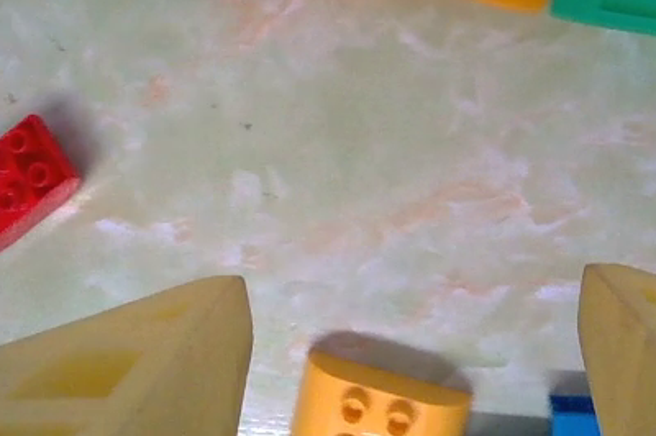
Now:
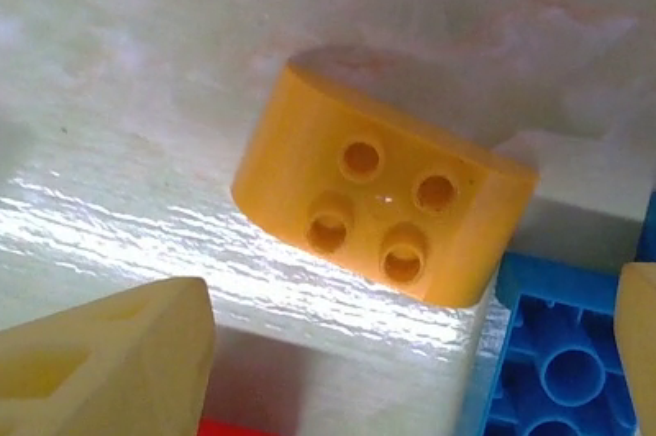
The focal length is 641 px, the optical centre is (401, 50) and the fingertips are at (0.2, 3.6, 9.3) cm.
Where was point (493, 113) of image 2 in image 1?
[437, 361]
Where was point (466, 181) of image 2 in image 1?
[421, 411]
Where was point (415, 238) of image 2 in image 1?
out of view
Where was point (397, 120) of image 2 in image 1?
[378, 377]
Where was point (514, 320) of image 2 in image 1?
out of view
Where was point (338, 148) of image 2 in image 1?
[346, 400]
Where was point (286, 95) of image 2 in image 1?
[311, 372]
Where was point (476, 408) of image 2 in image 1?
out of view
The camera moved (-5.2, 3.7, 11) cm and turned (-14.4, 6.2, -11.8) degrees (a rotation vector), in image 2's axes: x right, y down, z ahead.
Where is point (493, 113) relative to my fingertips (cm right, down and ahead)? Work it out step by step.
In image 1: (437, 361)
Lens distortion: small
Without the rotation = (437, 361) rotated by (14.4, -6.2, 11.8) degrees = (324, 176)
Shift in x = 324 - 493 = -169 px
Pixels from centre = 324 - 401 = -77 px
Depth = (focal length * move right - pixels from centre * move ahead) / shift = (641 * (-5.2) - (-77) * 11) / (-169) = (-3333.2 - (-847)) / (-169) = -2486.2 / (-169) = 14.7 cm
Right of the camera = (x - centre x) * depth / focal length = (493 - 401) * 14.7 / 641 = 2.1 cm
Down from the camera = (y - centre y) * depth / focal length = (113 - 50) * 14.7 / 641 = 1.4 cm
From the fingertips = (right, down, depth) - fingertips = (2.1, 1.4, 14.7) - (0.2, 3.6, 9.3) = (1.9, -2.2, 5.4) cm
Between the fingers? no
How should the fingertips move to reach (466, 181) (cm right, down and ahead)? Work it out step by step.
In image 1: (421, 411)
Lens distortion: small
Without the rotation = (421, 411) rotated by (14.4, -6.2, 11.8) degrees = (301, 214)
Shift in x = 301 - 466 = -165 px
Pixels from centre = 301 - 401 = -100 px
Depth = (focal length * move right - pixels from centre * move ahead) / shift = (641 * (-5.2) - (-100) * 11) / (-165) = (-3333.2 - (-1100)) / (-165) = -2233.2 / (-165) = 13.5 cm
Right of the camera = (x - centre x) * depth / focal length = (466 - 401) * 13.5 / 641 = 1.4 cm
Down from the camera = (y - centre y) * depth / focal length = (181 - 50) * 13.5 / 641 = 2.8 cm
From the fingertips = (right, down, depth) - fingertips = (1.4, 2.8, 13.5) - (0.2, 3.6, 9.3) = (1.2, -0.8, 4.2) cm
Between the fingers? no
